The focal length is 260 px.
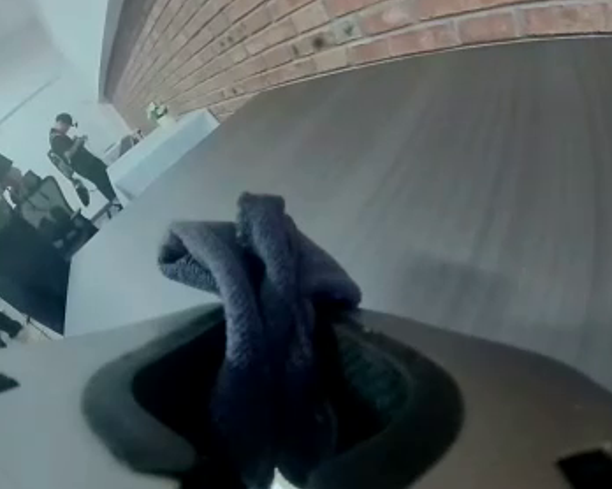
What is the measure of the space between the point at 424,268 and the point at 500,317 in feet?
0.205

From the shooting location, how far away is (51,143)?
213.2 centimetres

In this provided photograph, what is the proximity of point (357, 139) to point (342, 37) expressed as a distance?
34.8 cm

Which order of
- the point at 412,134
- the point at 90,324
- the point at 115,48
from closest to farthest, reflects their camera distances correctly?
the point at 412,134
the point at 90,324
the point at 115,48

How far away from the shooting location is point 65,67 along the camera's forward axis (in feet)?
7.431

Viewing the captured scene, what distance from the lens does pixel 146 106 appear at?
5.864 ft

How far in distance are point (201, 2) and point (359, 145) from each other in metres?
0.791

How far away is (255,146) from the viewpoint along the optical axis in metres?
0.488

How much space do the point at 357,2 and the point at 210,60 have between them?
695mm

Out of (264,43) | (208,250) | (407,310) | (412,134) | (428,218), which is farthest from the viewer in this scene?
(264,43)

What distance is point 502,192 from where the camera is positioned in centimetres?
19.8

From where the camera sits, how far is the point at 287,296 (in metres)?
0.087

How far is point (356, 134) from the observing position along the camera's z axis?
1.155 feet

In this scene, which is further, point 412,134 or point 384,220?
point 412,134

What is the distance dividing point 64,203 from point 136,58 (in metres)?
1.421

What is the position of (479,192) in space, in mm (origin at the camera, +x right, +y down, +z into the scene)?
(149, -37, 208)

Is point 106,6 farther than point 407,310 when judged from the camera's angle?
Yes

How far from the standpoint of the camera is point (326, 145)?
371 mm

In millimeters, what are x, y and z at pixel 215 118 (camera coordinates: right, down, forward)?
(-455, -623, 1175)

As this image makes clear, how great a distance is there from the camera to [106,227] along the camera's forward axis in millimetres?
604

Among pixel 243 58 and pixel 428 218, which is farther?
pixel 243 58

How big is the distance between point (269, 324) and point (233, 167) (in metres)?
0.435

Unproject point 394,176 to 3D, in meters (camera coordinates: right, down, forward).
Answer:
(0.094, -0.068, 0.268)
